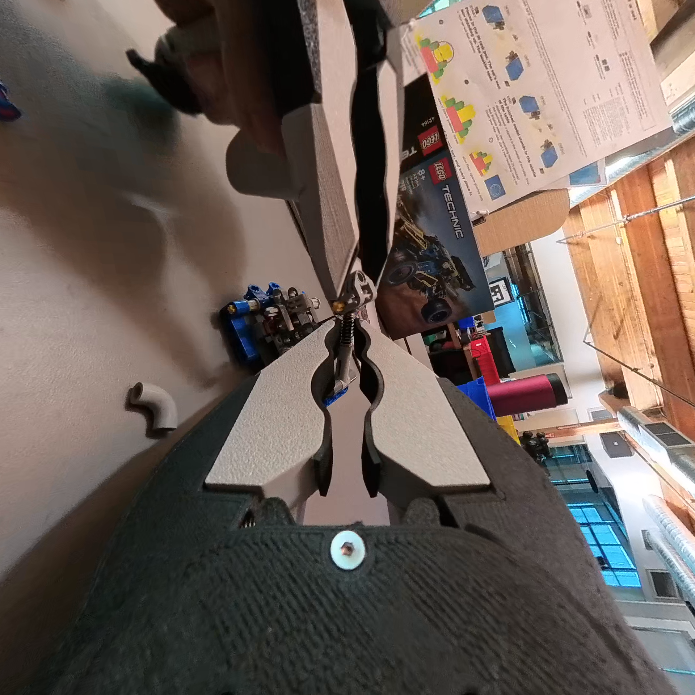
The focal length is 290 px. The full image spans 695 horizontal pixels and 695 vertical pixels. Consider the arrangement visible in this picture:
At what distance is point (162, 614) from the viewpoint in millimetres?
43

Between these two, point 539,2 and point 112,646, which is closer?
point 112,646

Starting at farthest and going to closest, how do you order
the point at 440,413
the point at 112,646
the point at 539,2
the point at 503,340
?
1. the point at 503,340
2. the point at 539,2
3. the point at 440,413
4. the point at 112,646

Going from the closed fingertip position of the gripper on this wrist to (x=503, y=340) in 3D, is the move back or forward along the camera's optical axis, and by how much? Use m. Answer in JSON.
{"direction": "forward", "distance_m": 2.425}

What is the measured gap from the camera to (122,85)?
0.139 meters

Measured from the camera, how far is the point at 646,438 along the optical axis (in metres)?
4.343

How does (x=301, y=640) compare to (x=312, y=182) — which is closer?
(x=301, y=640)

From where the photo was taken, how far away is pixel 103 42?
136 millimetres

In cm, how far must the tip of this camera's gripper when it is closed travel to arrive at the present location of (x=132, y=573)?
12.1

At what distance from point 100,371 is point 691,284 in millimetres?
5931

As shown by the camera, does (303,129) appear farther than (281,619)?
Yes

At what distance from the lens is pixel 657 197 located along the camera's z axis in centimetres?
378.3

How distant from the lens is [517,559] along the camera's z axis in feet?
0.160

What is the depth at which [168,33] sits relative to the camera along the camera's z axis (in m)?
0.126

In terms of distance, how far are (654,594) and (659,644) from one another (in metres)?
0.677

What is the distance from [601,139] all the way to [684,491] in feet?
20.411

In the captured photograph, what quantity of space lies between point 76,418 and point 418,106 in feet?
1.193

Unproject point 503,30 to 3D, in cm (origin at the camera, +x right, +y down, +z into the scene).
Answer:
(22.1, -45.0, 41.4)

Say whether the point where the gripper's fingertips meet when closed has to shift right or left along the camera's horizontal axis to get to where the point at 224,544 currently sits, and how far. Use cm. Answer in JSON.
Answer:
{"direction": "left", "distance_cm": 2.1}

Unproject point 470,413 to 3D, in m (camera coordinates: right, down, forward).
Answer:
(0.034, 0.019, 0.081)

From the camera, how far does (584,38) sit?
433mm

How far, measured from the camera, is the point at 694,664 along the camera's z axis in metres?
4.286

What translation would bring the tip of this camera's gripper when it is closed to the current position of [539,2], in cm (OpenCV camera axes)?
(27.6, -48.1, 26.6)

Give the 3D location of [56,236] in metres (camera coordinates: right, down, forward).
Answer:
(-0.099, -0.038, 0.099)

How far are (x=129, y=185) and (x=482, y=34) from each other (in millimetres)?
546

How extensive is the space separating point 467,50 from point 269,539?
0.605 m

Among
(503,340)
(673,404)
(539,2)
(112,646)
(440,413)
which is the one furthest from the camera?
(673,404)
